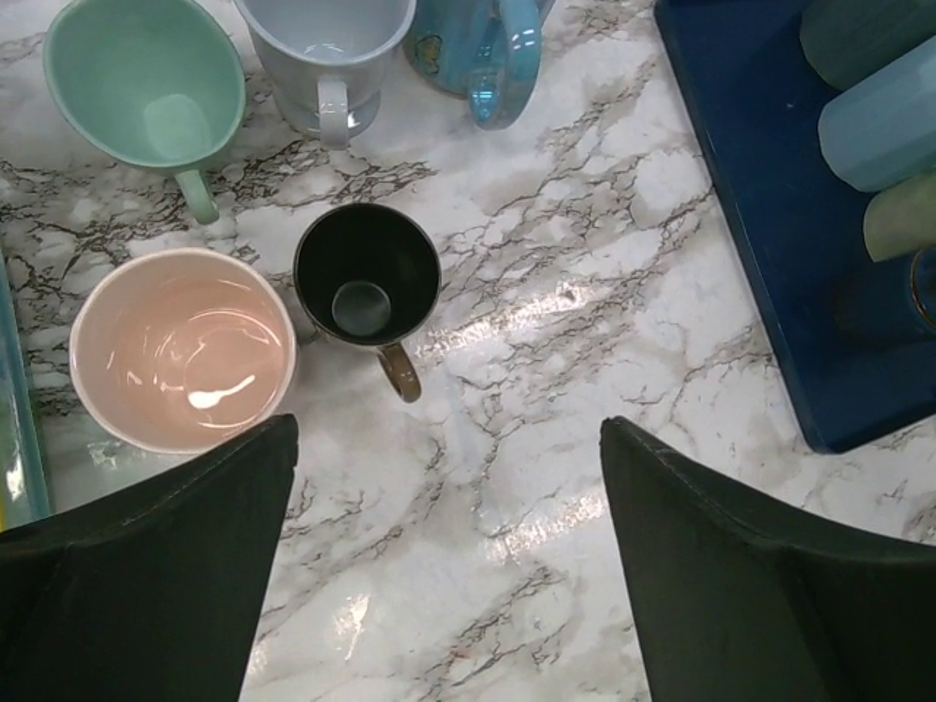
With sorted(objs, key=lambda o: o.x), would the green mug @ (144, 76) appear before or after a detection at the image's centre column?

before

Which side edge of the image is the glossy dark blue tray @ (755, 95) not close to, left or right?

left

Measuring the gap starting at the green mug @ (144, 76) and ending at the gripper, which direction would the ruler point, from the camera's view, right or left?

right

